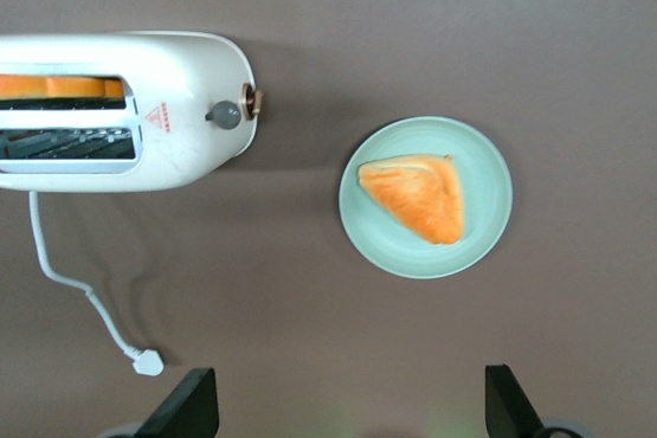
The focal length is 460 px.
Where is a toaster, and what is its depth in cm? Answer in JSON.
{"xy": [178, 147], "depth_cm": 37.2}
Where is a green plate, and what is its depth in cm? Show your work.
Pixel: (484, 160)
Edges: (339, 197), (513, 197)
Apparent span = 513 - 339 = 174 px
Real span ~ 20.3 cm
Depth = focal length * real span / apparent span = 460 * 20.3 / 174 = 53.7 cm
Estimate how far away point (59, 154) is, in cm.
39.3
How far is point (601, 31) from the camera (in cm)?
48.7
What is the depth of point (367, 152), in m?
0.53
